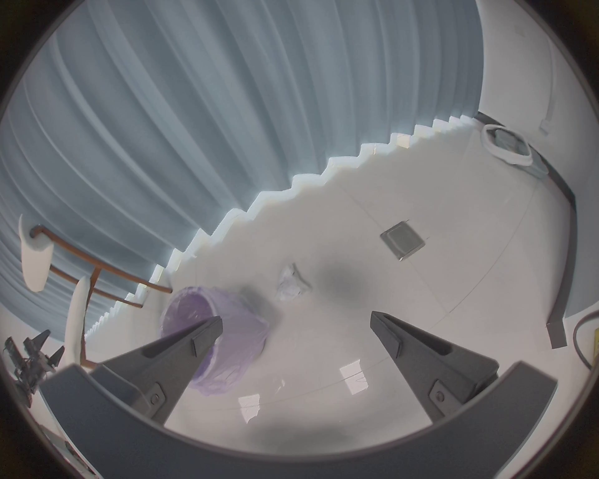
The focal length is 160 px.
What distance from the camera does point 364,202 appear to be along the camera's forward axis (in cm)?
61.3

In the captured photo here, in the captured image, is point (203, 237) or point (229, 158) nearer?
point (229, 158)

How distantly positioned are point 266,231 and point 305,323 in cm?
40.1

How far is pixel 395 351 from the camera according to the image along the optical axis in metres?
0.065

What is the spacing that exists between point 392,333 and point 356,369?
0.425 metres

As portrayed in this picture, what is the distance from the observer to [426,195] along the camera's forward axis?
0.539 metres

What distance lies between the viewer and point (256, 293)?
55.4cm

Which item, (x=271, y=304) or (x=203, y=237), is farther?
(x=203, y=237)

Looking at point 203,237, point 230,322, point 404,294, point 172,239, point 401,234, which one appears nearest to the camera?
point 230,322

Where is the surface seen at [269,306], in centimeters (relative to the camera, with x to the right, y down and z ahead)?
(-10.1, 22.4, 51.6)

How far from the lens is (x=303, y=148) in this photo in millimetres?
632

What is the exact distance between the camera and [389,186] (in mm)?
616

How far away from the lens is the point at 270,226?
0.695 meters

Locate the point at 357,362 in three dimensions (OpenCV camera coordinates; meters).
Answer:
(0.158, 0.334, 0.359)

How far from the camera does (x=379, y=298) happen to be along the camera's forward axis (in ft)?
1.405

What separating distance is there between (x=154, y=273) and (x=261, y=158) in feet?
3.053

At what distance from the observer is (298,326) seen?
17.99 inches

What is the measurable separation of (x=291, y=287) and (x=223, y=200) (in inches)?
21.38

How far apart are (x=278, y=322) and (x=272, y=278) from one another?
155 millimetres

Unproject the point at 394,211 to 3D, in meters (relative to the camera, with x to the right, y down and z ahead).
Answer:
(0.360, -0.107, 0.553)

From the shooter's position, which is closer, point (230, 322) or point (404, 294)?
point (230, 322)

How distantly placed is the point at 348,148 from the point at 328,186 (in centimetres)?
22.5

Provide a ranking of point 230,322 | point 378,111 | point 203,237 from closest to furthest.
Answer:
1. point 230,322
2. point 378,111
3. point 203,237
